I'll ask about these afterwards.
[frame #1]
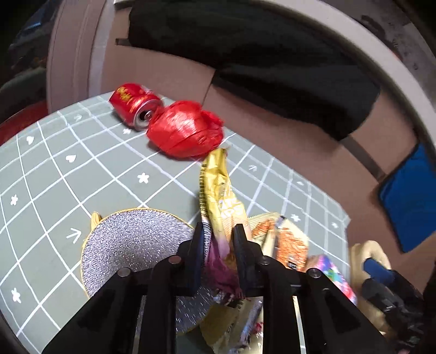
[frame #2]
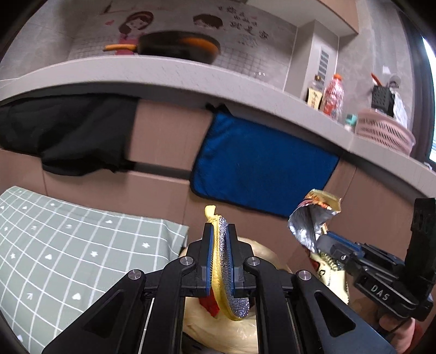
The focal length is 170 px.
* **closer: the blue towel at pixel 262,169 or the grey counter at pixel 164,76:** The grey counter
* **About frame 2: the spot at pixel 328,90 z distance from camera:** 51.9 centimetres
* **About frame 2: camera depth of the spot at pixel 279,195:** 40.0 centimetres
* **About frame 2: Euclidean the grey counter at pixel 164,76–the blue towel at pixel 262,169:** 27.5 centimetres
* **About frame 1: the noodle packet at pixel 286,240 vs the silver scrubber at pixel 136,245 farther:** The noodle packet
